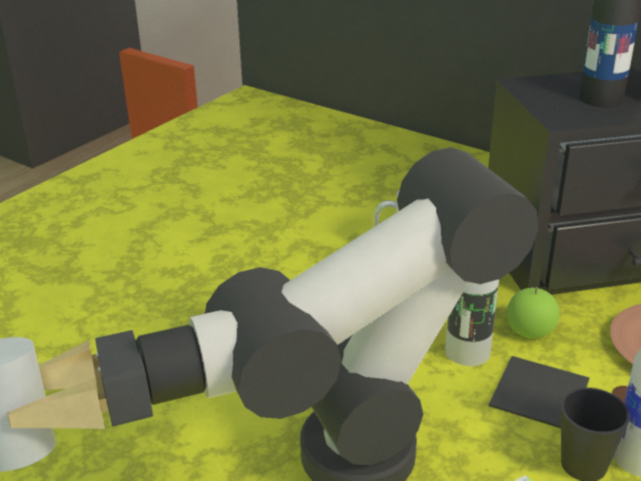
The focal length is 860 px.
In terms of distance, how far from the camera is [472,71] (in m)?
1.616

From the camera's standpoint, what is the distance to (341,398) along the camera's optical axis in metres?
0.893

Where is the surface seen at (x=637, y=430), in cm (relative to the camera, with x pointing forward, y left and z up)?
(93.6, -34.7, -20.8)

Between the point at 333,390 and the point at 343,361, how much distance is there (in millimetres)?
35

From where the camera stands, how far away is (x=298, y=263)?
1341 mm

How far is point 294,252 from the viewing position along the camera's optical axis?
136.9cm

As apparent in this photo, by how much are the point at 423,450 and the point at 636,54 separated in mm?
803

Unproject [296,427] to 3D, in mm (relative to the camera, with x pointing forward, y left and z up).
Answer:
(1038, 29, -225)

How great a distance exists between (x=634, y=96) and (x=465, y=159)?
0.463 meters

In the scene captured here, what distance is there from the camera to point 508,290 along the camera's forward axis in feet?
4.174

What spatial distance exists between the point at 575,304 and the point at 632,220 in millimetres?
144

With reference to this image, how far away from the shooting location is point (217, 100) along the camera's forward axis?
6.227ft

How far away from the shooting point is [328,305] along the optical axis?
807mm

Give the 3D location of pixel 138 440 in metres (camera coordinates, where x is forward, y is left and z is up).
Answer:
(1.024, 0.215, -0.237)

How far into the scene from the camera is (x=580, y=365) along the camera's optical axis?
112.5 cm

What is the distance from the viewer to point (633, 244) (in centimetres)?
122.7

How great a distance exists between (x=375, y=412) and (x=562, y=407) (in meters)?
0.213
